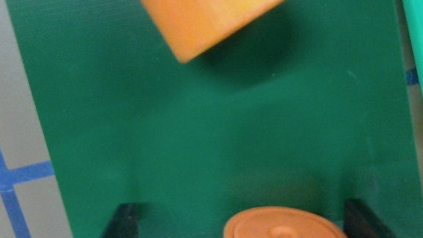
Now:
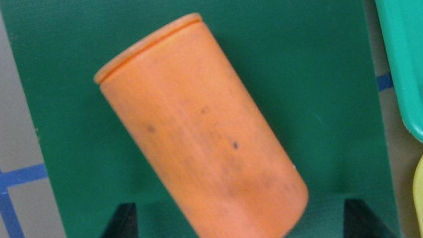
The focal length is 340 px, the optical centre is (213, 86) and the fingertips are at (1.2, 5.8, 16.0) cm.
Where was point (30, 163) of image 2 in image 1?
[36, 161]
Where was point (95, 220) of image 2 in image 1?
[98, 220]
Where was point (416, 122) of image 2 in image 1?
out of view
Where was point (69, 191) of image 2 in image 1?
[75, 190]
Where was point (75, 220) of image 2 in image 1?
[80, 220]
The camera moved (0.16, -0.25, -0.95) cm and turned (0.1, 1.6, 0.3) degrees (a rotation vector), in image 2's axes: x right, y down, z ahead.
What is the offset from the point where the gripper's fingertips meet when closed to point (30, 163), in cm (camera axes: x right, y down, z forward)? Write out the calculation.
Match in image 1: (36, 161)
Lens distortion: small
Without the rotation = (36, 161) rotated by (-0.1, -1.6, -0.3) degrees = (24, 164)
Disparity in x = 24 - 30 = -6 px, too small to triangulate
Depth by eye: about 22.2 cm
Right of the camera = (x - centre x) * depth / focal length = (30 - 213) * 22.2 / 340 = -11.9 cm
Down from the camera = (y - centre y) * depth / focal length = (163 - 86) * 22.2 / 340 = 5.0 cm
From the fingertips = (right, down, depth) - fingertips = (-11.9, 5.0, 22.2) - (1.2, 5.8, 16.0) = (-13.1, -0.8, 6.2) cm
Between the fingers? no
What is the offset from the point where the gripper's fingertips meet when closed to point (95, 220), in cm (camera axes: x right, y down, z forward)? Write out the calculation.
Match in image 1: (98, 220)
Lens distortion: small
Without the rotation = (98, 220) rotated by (-0.1, -1.6, -0.3) degrees = (88, 223)
Disparity in x = 88 - 95 = -7 px, too small to triangulate
Depth by eye: about 15.3 cm
Right of the camera = (x - centre x) * depth / focal length = (95 - 213) * 15.3 / 340 = -5.3 cm
Down from the camera = (y - centre y) * depth / focal length = (220 - 86) * 15.3 / 340 = 6.0 cm
From the fingertips = (right, down, depth) - fingertips = (-5.3, 6.0, 15.3) - (1.2, 5.8, 16.0) = (-6.5, 0.2, -0.7) cm
Between the fingers? no
